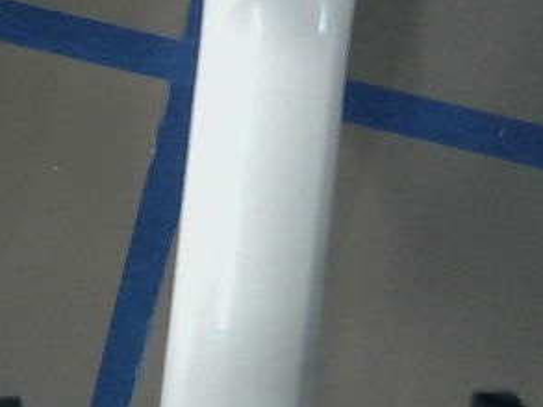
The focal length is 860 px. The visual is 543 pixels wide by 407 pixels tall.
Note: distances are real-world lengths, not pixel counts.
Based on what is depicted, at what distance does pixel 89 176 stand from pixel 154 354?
50 mm

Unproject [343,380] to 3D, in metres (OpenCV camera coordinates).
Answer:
(0.018, 0.044, 0.225)

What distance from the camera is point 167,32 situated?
0.184m

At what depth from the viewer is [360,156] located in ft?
0.656

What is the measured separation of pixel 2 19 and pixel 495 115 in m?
0.112

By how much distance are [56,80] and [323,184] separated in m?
0.082

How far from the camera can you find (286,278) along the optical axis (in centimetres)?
13.3

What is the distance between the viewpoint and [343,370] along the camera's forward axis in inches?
8.80

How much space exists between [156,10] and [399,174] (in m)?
0.068

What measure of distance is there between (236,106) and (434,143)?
8.2 cm

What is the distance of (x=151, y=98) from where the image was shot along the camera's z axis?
0.190 m

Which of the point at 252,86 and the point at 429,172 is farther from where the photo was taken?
the point at 429,172

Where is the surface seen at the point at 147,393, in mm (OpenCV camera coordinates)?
(-32, 48, 223)

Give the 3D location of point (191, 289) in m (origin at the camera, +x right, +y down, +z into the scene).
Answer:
(-0.012, 0.013, 0.135)

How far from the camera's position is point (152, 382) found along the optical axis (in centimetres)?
22.2

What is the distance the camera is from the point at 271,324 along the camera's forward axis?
0.133 metres

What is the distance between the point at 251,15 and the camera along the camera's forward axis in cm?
12.6

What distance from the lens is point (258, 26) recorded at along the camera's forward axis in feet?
0.415

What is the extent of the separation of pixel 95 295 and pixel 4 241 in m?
0.026

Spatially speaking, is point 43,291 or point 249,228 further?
point 43,291
